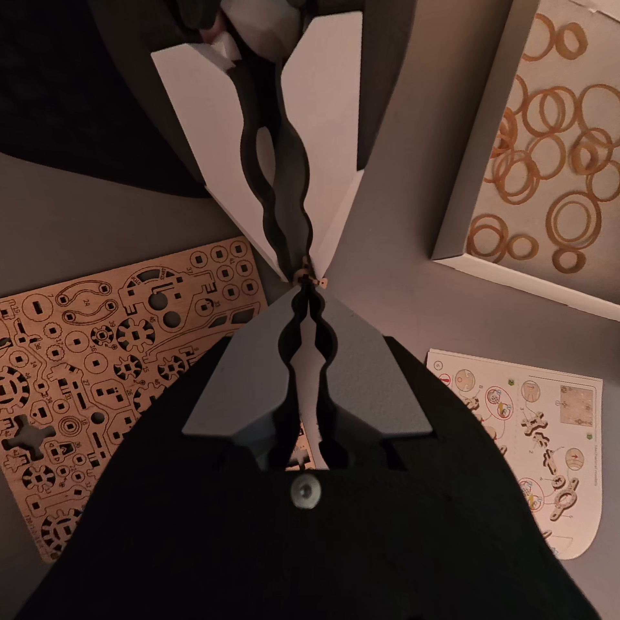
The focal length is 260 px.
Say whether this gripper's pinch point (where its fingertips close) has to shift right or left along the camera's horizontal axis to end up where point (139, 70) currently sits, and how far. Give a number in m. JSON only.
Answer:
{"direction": "left", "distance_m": 0.055}

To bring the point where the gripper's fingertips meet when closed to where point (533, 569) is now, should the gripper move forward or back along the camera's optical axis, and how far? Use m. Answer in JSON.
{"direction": "back", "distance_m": 0.109}

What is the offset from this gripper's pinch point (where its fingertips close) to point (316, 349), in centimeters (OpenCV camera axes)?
(0.6, 4.0, 2.1)

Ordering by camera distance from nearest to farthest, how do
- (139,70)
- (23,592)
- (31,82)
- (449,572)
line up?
1. (449,572)
2. (139,70)
3. (31,82)
4. (23,592)

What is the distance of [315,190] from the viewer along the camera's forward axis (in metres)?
0.106

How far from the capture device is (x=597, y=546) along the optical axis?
21.1cm

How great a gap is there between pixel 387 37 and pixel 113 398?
214mm

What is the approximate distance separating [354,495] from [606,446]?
0.919 feet

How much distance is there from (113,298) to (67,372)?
5.4 cm

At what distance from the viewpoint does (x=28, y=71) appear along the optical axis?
0.419 ft

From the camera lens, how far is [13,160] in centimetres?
14.6

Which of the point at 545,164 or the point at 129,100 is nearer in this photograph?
the point at 129,100

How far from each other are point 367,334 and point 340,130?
7.3 cm

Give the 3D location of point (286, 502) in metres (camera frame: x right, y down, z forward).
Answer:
(-0.004, 0.036, 0.049)

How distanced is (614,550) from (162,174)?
1.423ft

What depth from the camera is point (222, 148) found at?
9.9cm

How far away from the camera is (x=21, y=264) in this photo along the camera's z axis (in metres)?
0.151

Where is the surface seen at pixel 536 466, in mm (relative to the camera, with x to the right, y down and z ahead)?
(160, 110, 183)

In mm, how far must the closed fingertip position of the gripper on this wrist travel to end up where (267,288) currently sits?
30

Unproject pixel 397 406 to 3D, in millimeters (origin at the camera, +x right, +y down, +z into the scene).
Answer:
(24, 26, 71)

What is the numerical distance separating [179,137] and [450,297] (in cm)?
17.8

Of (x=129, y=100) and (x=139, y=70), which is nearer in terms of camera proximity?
(x=139, y=70)

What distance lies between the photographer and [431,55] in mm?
164

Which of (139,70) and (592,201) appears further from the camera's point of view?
(592,201)

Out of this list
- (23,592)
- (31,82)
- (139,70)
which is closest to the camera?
(139,70)

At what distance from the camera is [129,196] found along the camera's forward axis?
0.154m

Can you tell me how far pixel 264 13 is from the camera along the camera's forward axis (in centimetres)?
8.7
